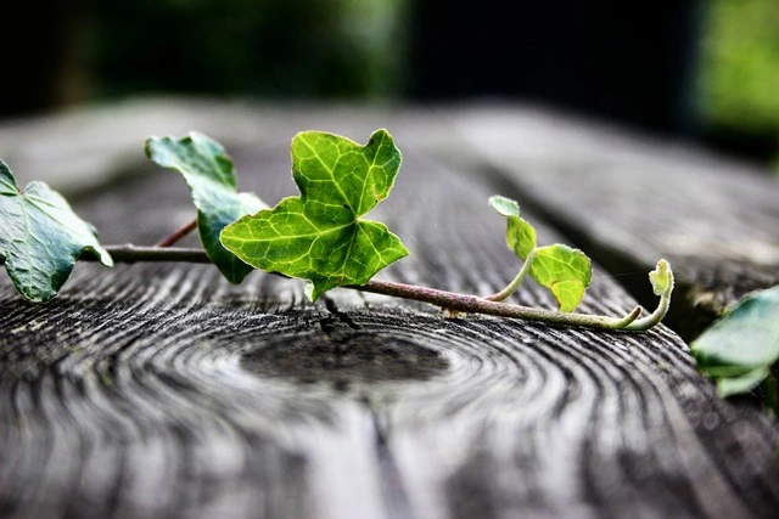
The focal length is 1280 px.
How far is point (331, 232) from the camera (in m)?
0.203
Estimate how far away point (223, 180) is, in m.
0.233
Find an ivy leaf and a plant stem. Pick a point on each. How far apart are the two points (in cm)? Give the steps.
Ivy leaf: at (326, 214), depth ≈ 20.3 cm
Plant stem: at (404, 293), depth ≈ 20.9 cm
Offset in the image plane ≈ 1.8 cm
Depth offset = 20.9 − 20.3 = 0.6 cm
Distance = √(offset in the image plane² + depth offset²) = √(1.8² + 0.6²) = 1.9 cm
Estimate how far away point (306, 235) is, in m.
0.203
